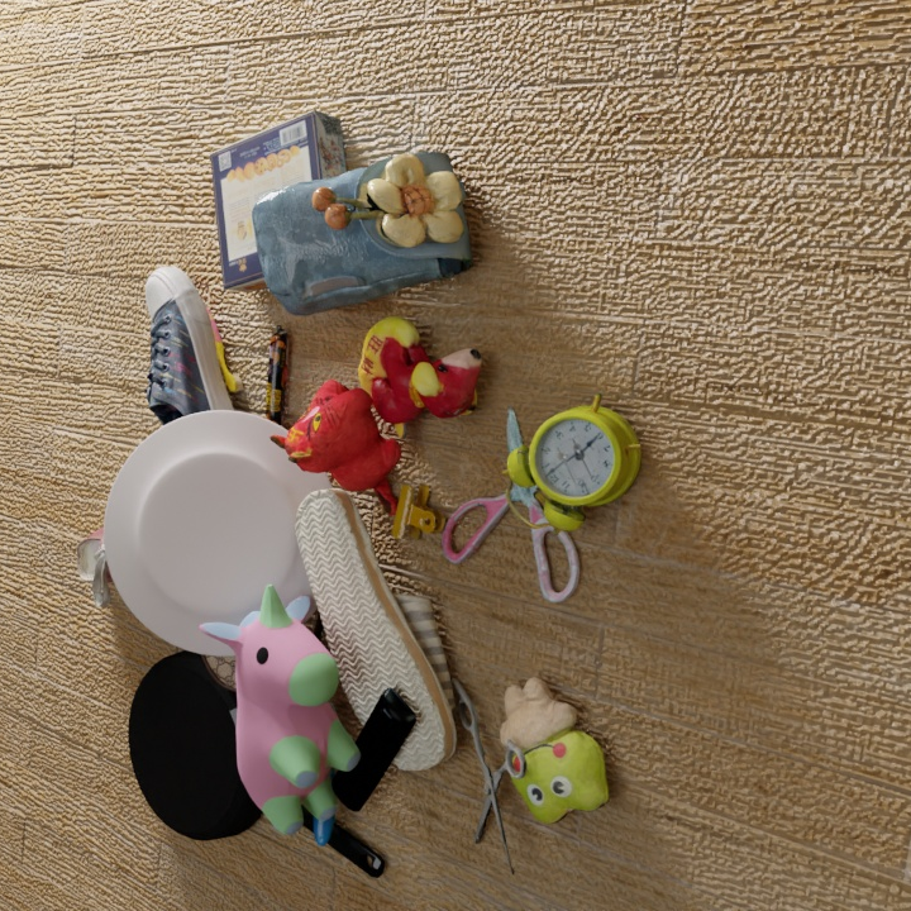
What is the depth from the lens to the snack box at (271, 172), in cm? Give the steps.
Edge pixels: (261, 131), (261, 286)
True span across the line of sight ≈ 15.2 cm
Span in the image = 286 - 131 = 155 px
Focal length ≈ 1160 px
Distance = focal length × true span / span in the image = 1160 × 15.2 / 155 = 113.8 cm
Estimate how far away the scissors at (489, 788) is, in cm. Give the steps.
Edge pixels: (453, 678), (514, 873)
True span across the line of sight ≈ 17.7 cm
Span in the image = √((514 - 453)² + (873 - 678)²) = 204 px
Distance = focal length × true span / span in the image = 1160 × 17.7 / 204 = 100.6 cm
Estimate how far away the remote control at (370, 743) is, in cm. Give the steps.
Edge pixels: (404, 700), (341, 803)
True span across the line of sight ≈ 11.1 cm
Span in the image = √((404 - 341)² + (803 - 700)²) = 121 px
Distance = focal length × true span / span in the image = 1160 × 11.1 / 121 = 106.4 cm
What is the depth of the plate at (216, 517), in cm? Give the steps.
Edge pixels: (214, 409), (214, 656)
True span across the line of sight ≈ 24.2 cm
Span in the image = 656 - 409 = 247 px
Distance = focal length × true span / span in the image = 1160 × 24.2 / 247 = 113.7 cm
